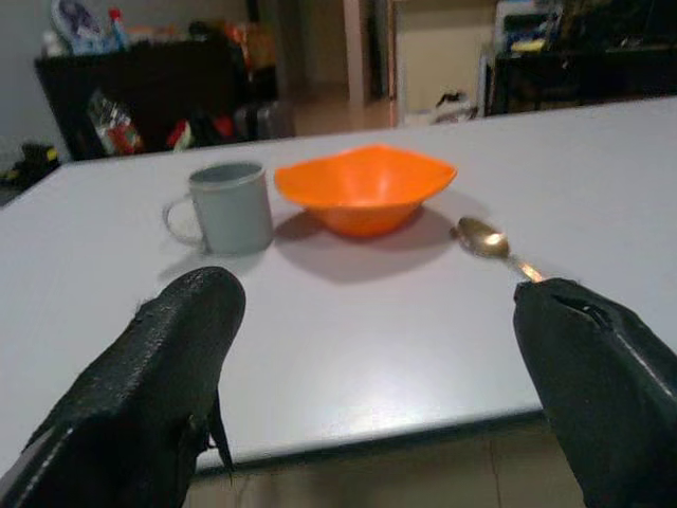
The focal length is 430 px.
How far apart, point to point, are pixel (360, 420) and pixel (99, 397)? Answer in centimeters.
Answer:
approx. 21.7 centimeters
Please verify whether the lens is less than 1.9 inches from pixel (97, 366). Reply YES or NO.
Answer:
NO
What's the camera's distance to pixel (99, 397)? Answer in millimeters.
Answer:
approx. 58 millimeters
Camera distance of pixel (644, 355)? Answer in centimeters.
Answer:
approx. 6.5 centimeters
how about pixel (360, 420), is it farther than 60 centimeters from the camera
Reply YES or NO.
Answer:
NO
